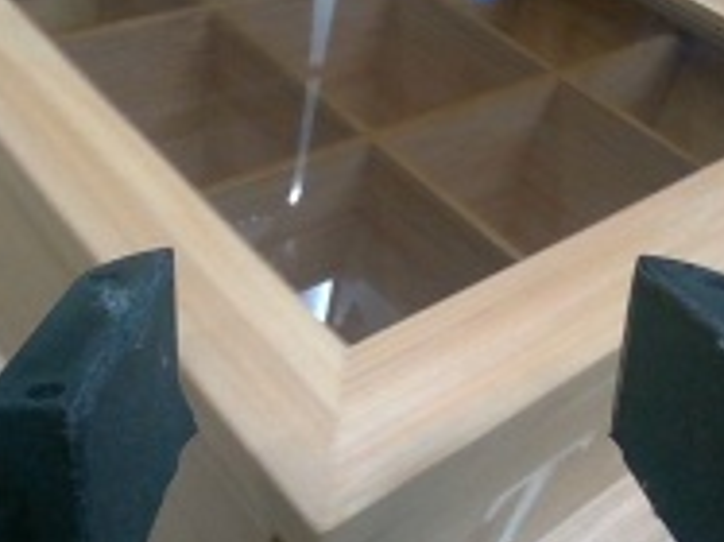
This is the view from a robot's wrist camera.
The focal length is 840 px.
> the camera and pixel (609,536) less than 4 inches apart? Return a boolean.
false
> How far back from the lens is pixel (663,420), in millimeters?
In this image, the depth of pixel (663,420) is roughly 92 millimeters.
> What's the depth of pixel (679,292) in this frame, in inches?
Pixel (679,292) sits 3.6 inches from the camera.
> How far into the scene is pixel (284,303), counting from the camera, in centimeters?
The depth of pixel (284,303) is 13.0 centimeters.
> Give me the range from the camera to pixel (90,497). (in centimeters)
Seen from the camera, pixel (90,497) lies at a depth of 7.2 centimeters.
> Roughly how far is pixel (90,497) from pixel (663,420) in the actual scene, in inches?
Straight-line distance, pixel (90,497) to pixel (663,420): 2.4 inches.
